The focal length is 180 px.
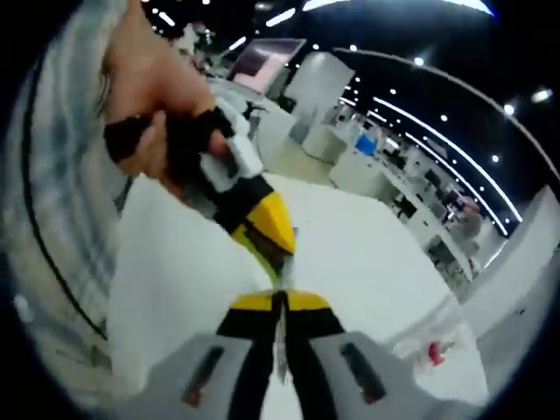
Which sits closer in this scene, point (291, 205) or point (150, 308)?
point (150, 308)

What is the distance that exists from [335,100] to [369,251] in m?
4.76

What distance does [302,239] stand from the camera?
0.40m

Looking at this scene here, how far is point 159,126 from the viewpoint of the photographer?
0.10 metres

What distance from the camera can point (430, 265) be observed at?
0.65 metres

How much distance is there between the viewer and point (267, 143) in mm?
1981

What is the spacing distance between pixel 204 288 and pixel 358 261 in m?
0.36

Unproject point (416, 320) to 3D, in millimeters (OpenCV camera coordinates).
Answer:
(369, 304, 322)

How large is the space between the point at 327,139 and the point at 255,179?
375.2 centimetres

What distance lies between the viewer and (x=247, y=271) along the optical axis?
0.904ft

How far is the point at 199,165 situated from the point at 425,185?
18.753ft

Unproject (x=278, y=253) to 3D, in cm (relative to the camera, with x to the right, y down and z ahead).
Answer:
(-0.1, 3.4, 13.8)

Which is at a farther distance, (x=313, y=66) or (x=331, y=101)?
(x=331, y=101)

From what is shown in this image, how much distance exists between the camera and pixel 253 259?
0.30m

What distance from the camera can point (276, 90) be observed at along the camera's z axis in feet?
14.99

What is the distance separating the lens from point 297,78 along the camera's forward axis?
12.851ft

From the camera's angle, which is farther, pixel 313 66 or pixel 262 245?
pixel 313 66
